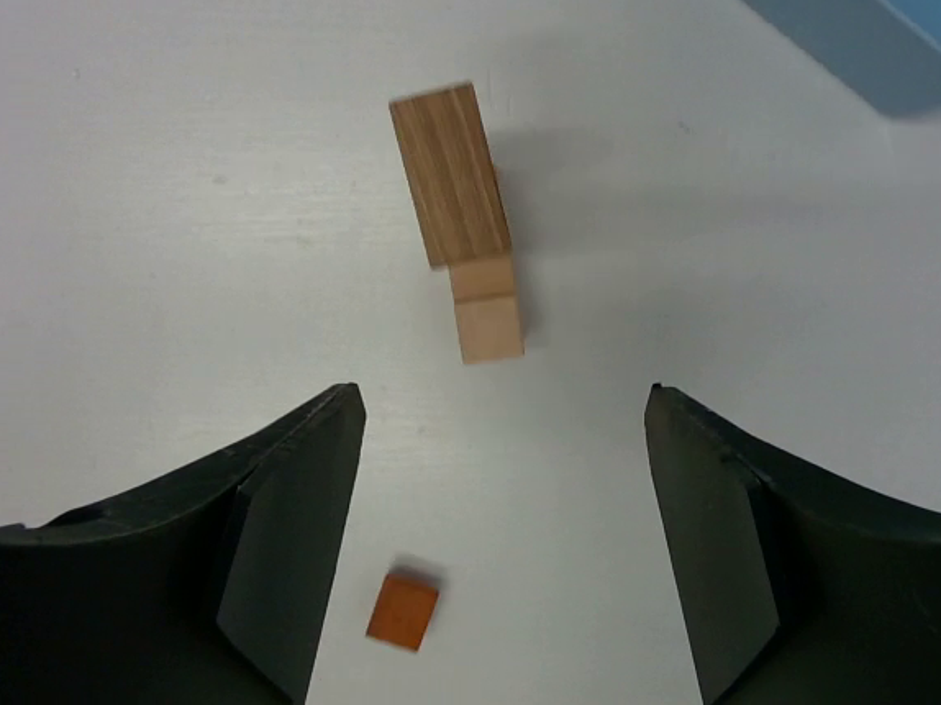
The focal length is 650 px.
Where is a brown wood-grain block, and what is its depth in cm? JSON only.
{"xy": [451, 176], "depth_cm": 22.4}
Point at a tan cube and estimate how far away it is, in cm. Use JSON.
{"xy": [490, 312], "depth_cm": 30.4}
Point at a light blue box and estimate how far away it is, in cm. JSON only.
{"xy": [851, 0], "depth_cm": 26.1}
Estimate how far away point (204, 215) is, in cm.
32.5
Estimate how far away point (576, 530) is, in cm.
35.3
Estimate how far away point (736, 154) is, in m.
0.33
